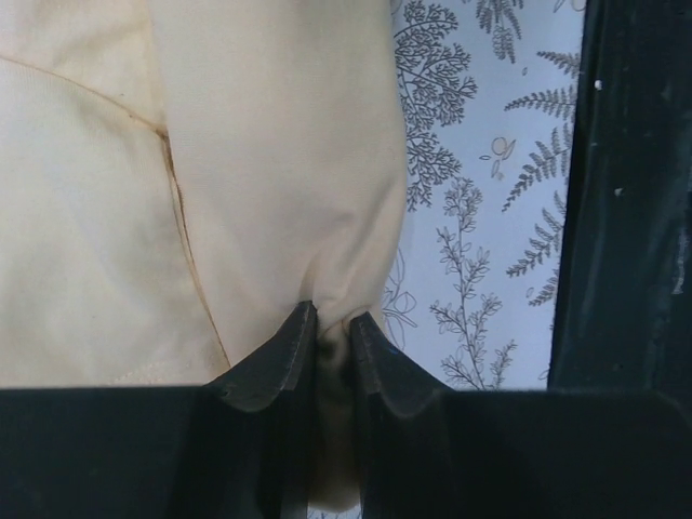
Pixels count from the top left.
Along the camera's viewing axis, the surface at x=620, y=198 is 20 cm out.
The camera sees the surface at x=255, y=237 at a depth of 13 cm.
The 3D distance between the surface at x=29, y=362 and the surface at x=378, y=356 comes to 12 cm.
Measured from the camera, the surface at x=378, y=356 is 10 cm away.
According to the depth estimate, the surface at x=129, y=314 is 14 cm from the camera.
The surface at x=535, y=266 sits 19 cm from the camera.
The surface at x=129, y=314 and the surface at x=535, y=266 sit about 17 cm from each other.
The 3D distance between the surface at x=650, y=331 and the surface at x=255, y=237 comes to 22 cm.
